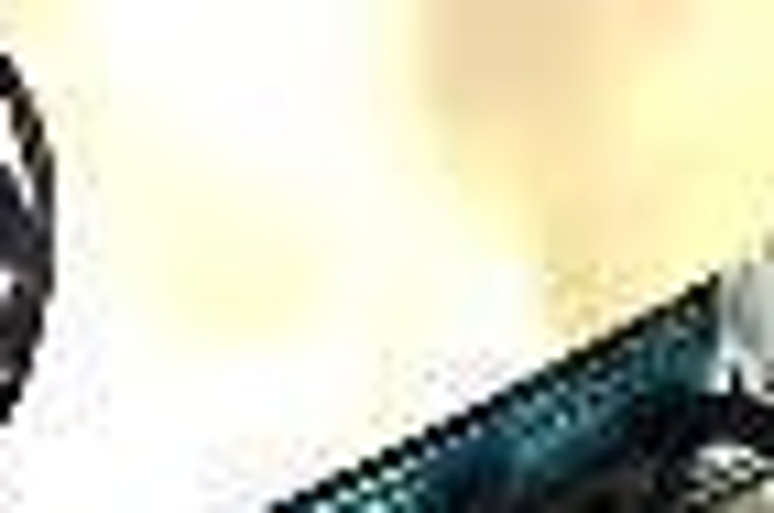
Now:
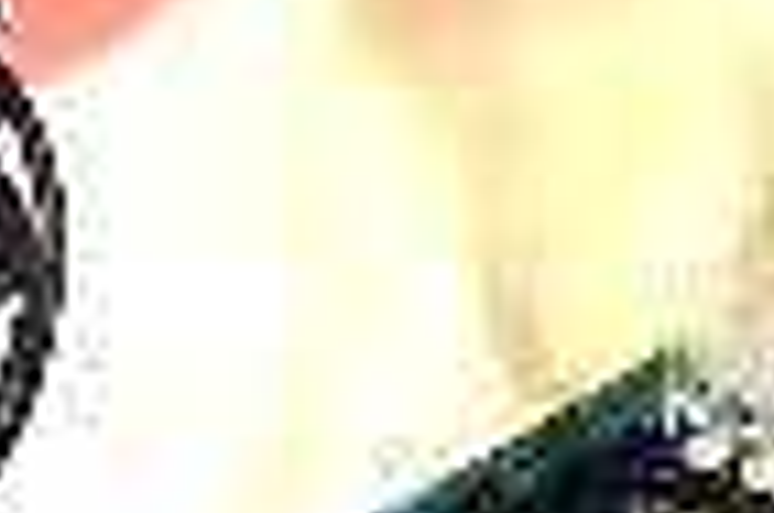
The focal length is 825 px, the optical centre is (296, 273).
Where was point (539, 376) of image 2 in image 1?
[551, 296]
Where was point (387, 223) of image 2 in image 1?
[314, 38]
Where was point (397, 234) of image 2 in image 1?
[332, 57]
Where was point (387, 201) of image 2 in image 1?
[313, 4]
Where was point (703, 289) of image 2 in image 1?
[767, 195]
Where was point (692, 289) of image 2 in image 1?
[754, 193]
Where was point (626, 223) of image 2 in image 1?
[668, 85]
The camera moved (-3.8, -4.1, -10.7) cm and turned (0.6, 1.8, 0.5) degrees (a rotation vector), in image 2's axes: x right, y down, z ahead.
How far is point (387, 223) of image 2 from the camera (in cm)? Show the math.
In image 1: (314, 38)
Lens distortion: small
Without the rotation = (314, 38) rotated by (-0.6, -1.8, -0.5) degrees = (286, 47)
Disparity in y = 47 - 223 = -176 px
Pixels from centre = 47 - 273 = -226 px
Depth = (focal length * move down - pixels from centre * move ahead) / disparity = (825 * (-4.1) - (-226) * (-10.7)) / (-176) = (-3382.5 - 2418.2) / (-176) = -5800.7 / (-176) = 33.0 cm
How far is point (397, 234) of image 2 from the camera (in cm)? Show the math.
In image 1: (332, 57)
Lens distortion: small
Without the rotation = (332, 57) rotated by (-0.6, -1.8, -0.5) degrees = (304, 66)
Disparity in y = 66 - 234 = -168 px
Pixels from centre = 66 - 273 = -207 px
Depth = (focal length * move down - pixels from centre * move ahead) / disparity = (825 * (-4.1) - (-207) * (-10.7)) / (-168) = (-3382.5 - 2214.9) / (-168) = -5597.4 / (-168) = 33.3 cm
